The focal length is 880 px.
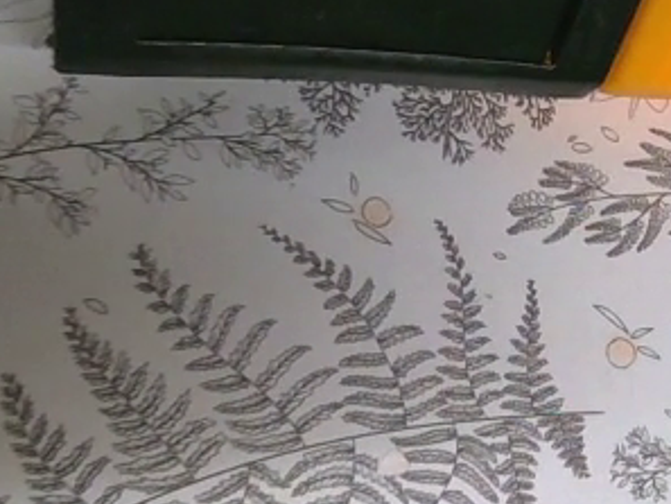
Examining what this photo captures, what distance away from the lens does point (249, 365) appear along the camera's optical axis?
0.19 m

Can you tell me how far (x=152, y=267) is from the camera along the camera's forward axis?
7.52 inches

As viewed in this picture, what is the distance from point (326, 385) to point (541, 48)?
8.8cm

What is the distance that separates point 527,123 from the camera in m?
0.23

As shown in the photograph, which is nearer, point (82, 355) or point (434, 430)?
point (82, 355)

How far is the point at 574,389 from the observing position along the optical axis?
218mm

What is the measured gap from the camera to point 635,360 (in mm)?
225

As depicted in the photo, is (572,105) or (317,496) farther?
(572,105)

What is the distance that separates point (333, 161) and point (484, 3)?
0.05m

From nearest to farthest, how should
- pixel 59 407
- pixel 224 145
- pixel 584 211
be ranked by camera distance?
pixel 59 407 < pixel 224 145 < pixel 584 211

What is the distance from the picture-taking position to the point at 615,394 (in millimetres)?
222

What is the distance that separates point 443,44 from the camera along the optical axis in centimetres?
18.4

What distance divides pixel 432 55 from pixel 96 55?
69 mm

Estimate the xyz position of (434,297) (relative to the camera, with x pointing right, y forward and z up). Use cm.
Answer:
(2.4, 21.1, -1.1)

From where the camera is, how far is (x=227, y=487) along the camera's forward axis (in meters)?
0.19

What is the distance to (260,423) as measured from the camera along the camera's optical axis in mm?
193

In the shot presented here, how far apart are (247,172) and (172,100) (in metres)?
0.02

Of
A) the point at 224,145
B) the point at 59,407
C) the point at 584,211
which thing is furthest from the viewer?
the point at 584,211

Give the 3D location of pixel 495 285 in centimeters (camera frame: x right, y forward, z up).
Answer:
(3.9, 21.7, -0.8)

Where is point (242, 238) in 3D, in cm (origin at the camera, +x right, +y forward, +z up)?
(-2.1, 19.9, 0.3)

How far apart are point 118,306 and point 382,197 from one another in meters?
0.07

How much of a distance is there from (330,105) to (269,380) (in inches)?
2.64

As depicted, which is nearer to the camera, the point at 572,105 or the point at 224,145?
the point at 224,145
